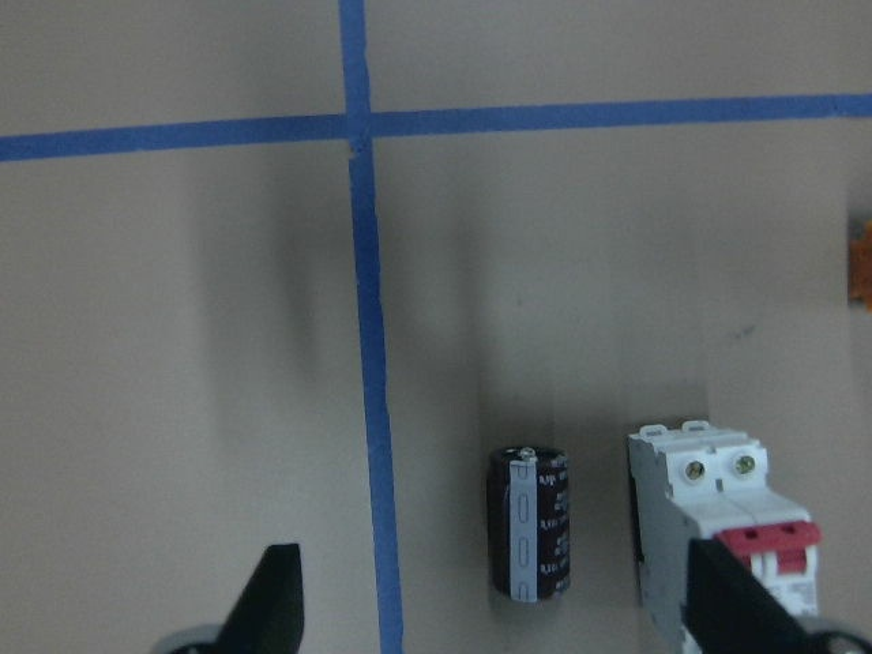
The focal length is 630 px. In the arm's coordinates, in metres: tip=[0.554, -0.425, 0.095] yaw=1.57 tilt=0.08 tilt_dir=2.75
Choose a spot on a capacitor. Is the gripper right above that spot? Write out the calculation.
Capacitor: pixel (527, 477)
Going straight down, the gripper lands at: (462, 461)
Offset right in the image ≈ 0.022 m
Offset up in the image ≈ 0.001 m
Image right, in the arm's axes = (cos(yaw), sin(yaw)) = (cos(1.57), sin(1.57)) = (0.001, 1.000)
Image up, in the arm's axes = (-sin(yaw), cos(yaw)) = (-1.000, 0.001)
Move = offset right · image right + offset up · image up = 0.022 · (0.001, 1.000) + 0.001 · (-1.000, 0.001) = (-0.001, 0.022) m
Target = tip + move = (0.554, -0.425) + (-0.001, 0.022) = (0.553, -0.403) m
Distance to move = √((-0.001)² + 0.022²) = 0.022 m
Lined up (within 0.02 m)? 0.022 ≥ 0.02, so no
